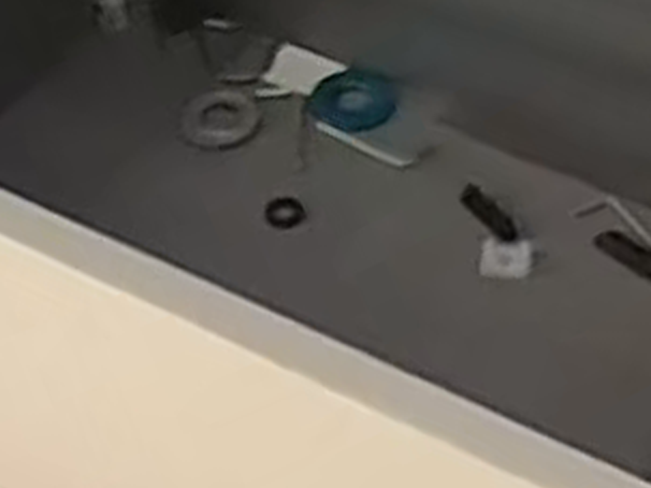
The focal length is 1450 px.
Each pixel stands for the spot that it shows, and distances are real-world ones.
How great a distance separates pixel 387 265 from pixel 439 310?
3.4 centimetres

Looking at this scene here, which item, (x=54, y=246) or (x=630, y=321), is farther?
(x=630, y=321)

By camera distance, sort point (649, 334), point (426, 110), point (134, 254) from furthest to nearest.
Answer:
point (426, 110) > point (649, 334) > point (134, 254)

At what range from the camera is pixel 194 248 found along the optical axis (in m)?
0.714

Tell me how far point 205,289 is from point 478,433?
10.2 centimetres

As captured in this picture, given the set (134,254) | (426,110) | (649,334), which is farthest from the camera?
(426,110)

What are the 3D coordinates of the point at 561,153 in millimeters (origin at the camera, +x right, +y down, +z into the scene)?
(122, -47, 756)

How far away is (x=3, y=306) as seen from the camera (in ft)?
2.236

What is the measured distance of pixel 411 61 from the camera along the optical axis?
2.557ft

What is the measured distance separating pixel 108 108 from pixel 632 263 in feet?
0.948

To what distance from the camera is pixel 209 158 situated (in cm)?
76.1

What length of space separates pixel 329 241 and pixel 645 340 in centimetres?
15.8

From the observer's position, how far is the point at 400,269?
0.710 meters

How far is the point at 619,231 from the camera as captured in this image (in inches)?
28.08

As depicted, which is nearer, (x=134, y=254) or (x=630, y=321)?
(x=134, y=254)

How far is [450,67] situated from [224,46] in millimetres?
134

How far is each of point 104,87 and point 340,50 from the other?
13.2 cm

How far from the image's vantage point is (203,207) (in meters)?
0.736

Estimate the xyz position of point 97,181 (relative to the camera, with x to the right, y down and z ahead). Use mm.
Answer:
(-118, -32, 749)

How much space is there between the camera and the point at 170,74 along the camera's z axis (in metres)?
0.803

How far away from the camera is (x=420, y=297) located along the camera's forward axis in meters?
0.704

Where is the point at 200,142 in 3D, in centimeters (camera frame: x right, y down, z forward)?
(-6.6, -5.4, 76.8)

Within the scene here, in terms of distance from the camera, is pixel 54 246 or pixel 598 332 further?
pixel 598 332
